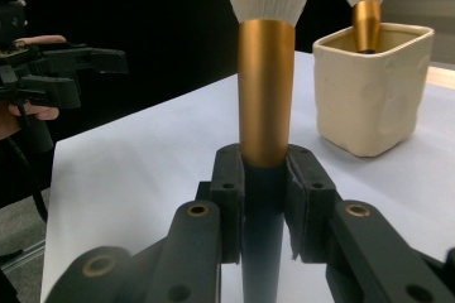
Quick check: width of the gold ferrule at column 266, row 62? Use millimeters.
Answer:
Side to side, the width of the gold ferrule at column 266, row 62 is about 15 mm.
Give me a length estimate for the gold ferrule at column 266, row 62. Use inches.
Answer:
End to end, the gold ferrule at column 266, row 62 spans about 1.6 in.
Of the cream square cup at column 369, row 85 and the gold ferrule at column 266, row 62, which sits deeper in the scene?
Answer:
Between the cream square cup at column 369, row 85 and the gold ferrule at column 266, row 62, the one lying at greater depth is the cream square cup.
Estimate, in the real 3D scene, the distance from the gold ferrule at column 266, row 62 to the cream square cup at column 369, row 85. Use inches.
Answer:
The distance from the gold ferrule at column 266, row 62 to the cream square cup at column 369, row 85 is 7.3 in.
